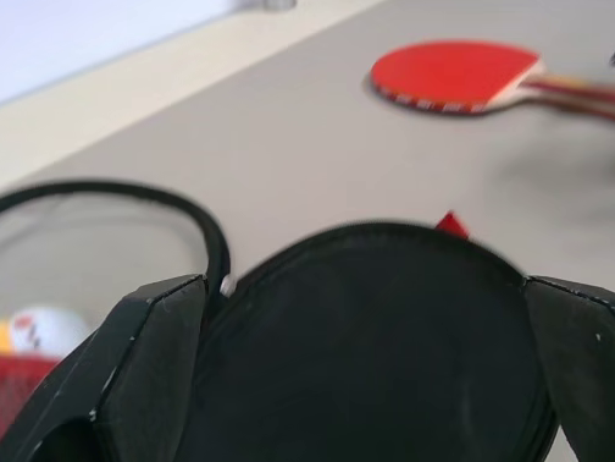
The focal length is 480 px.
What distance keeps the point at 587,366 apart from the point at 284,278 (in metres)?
0.22

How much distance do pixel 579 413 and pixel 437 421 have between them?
0.14 m

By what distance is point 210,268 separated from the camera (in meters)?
0.29

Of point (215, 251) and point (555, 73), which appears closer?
point (215, 251)

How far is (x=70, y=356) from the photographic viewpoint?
67 mm

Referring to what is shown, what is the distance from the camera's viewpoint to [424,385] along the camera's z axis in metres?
0.22

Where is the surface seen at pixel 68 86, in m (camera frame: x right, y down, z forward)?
(-0.293, -0.178, 0.605)

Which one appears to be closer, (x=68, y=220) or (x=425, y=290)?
(x=425, y=290)

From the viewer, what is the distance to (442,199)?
0.33m

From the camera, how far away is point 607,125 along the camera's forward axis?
380mm

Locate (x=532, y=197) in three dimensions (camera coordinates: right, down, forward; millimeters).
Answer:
(154, -23, 323)

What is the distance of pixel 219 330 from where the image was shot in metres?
0.26

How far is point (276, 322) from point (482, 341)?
0.11m

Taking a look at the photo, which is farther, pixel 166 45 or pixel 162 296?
pixel 166 45

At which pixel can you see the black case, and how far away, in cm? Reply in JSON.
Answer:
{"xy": [376, 372], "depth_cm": 23.0}

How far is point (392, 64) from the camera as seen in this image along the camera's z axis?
1.644 ft

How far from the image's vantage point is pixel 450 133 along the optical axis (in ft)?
1.31

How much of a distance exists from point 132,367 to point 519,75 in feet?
1.52
